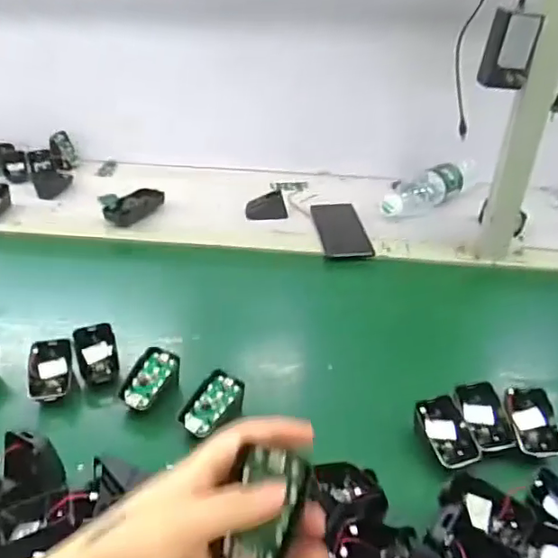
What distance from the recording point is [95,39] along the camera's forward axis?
3.312 feet

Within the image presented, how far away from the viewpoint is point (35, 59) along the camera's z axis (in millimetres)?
1055

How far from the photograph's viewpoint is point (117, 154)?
1108mm

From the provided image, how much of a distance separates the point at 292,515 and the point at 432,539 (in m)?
0.169

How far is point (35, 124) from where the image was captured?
1.116 m

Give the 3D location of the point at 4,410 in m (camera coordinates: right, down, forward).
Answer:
(-0.286, 0.137, 0.583)

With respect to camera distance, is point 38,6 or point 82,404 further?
point 38,6

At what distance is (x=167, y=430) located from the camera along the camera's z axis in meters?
0.586

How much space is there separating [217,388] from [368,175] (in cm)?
59.7

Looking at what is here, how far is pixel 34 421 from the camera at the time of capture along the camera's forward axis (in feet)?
1.911

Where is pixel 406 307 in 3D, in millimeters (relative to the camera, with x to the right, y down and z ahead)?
(182, 41, 804)

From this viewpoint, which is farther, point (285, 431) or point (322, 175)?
point (322, 175)

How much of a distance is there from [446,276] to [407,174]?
0.330m

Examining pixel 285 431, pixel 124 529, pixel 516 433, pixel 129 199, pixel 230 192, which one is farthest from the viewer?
pixel 230 192

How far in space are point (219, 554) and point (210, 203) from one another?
0.736 metres

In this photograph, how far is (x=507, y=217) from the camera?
0.794m

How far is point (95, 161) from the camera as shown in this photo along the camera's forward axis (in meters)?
1.096

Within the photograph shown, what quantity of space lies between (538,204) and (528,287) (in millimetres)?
166

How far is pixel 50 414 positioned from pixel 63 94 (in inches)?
28.08

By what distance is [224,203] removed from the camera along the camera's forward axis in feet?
3.221

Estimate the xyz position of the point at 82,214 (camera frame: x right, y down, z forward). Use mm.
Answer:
(-327, -108, 933)

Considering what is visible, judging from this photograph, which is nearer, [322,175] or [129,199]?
[129,199]

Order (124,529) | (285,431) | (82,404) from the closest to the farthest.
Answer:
(124,529), (285,431), (82,404)
